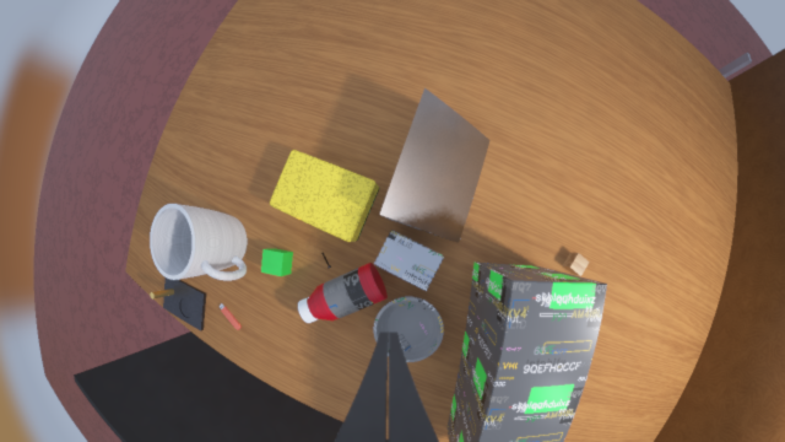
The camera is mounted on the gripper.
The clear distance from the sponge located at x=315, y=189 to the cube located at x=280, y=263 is 4.8 centimeters.
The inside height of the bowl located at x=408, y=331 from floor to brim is 2.2 centimeters.
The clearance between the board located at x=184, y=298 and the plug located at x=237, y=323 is 3.2 centimeters.
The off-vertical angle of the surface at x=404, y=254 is 90°.
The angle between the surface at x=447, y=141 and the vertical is 48°.
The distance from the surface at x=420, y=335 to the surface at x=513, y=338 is 16.8 centimeters.
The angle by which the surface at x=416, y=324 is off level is 0°.
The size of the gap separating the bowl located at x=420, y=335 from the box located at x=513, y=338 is 3.1 centimeters.
